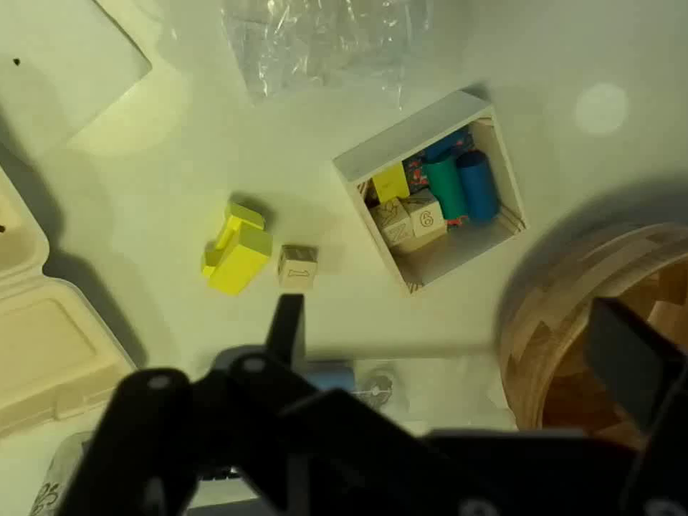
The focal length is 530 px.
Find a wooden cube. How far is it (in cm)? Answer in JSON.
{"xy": [298, 267], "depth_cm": 48.1}
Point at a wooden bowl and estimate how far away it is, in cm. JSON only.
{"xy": [550, 316], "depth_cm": 45.4}
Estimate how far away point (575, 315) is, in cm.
43.3
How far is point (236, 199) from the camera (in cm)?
46.3
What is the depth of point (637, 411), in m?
0.13
